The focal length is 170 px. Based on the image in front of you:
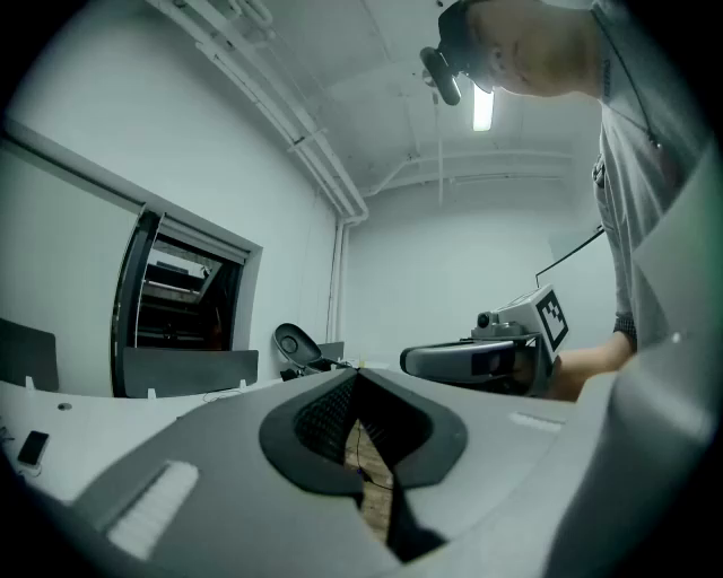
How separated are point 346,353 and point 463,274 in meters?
1.870

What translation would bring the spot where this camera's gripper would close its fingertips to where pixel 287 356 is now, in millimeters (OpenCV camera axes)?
(-547, 489, 1075)

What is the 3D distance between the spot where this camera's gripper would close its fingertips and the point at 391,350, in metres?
2.130

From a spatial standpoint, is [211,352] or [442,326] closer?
[211,352]

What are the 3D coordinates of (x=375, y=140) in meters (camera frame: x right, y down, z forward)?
(0.241, -2.019, 1.940)

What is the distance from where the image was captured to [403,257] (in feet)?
7.500

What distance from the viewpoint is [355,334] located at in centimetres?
225.8

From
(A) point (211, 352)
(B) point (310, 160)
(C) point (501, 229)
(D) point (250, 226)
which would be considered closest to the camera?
(A) point (211, 352)

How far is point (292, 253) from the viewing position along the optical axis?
1.564 metres

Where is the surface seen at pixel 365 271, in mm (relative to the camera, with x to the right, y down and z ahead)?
(102, -198, 2435)

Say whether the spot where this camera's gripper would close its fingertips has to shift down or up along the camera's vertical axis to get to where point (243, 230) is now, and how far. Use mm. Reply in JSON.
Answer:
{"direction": "up", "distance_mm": 447}

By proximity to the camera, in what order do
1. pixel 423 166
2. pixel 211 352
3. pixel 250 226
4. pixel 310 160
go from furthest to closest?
pixel 423 166, pixel 310 160, pixel 250 226, pixel 211 352

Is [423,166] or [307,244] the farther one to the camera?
[423,166]

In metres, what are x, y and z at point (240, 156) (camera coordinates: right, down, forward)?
(-0.915, -1.001, 0.967)

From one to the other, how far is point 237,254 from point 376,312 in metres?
1.714

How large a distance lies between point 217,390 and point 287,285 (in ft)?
3.261

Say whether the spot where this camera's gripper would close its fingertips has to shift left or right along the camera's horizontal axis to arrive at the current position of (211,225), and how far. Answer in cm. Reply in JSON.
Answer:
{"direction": "left", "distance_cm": 95.3}

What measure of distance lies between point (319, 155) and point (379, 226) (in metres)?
1.313

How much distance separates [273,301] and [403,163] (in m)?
2.402

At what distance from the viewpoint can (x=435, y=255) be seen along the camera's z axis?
2141 mm

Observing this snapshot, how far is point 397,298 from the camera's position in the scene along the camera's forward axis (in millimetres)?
2189

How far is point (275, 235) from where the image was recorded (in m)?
1.359

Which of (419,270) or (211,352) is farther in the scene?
(419,270)

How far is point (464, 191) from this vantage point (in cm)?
219.5

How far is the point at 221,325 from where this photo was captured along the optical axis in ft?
3.867

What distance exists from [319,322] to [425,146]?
2.813 metres

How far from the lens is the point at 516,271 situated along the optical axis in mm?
1714
